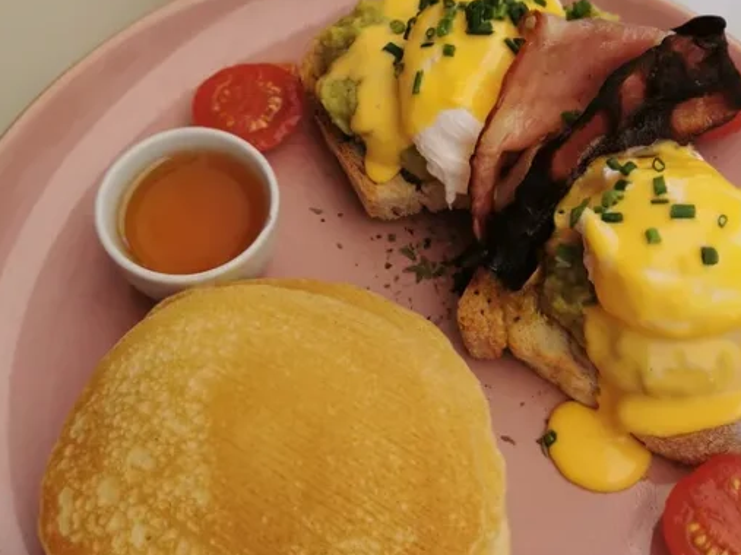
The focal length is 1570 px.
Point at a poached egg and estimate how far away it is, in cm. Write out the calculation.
Location: (665, 305)
Endpoints: (626, 485), (697, 157)
Span in the image = sqrt((697 - 626)^2 + (485 - 157)^2) = 336 px
Physical span: about 8.4 cm
Depth = focal length * physical span / span in the image = 1570 * 8.4 / 336 = 39.2 cm
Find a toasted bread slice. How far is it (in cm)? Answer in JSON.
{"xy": [580, 381], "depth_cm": 40.7}
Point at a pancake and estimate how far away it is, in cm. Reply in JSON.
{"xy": [278, 525], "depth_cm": 35.6}
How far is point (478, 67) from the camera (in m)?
0.417
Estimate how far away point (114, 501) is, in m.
0.365
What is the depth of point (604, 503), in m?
0.394
